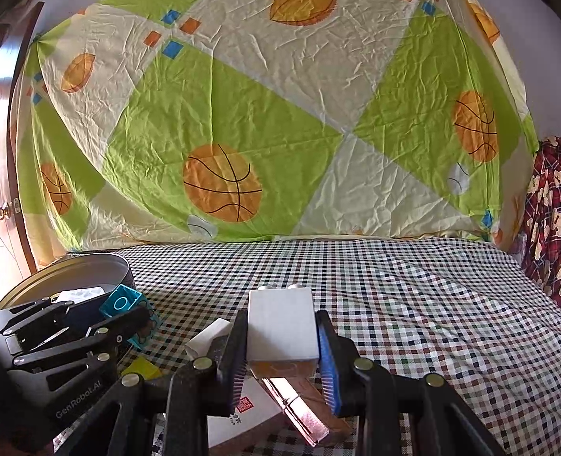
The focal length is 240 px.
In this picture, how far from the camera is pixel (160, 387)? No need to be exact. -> 0.06m.
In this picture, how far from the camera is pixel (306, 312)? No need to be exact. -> 0.11m.
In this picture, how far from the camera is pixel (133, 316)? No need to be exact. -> 0.14m.
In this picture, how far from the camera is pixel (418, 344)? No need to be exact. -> 0.20m.
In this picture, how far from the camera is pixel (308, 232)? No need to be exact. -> 0.49m.
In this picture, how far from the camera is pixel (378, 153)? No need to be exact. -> 0.42m.
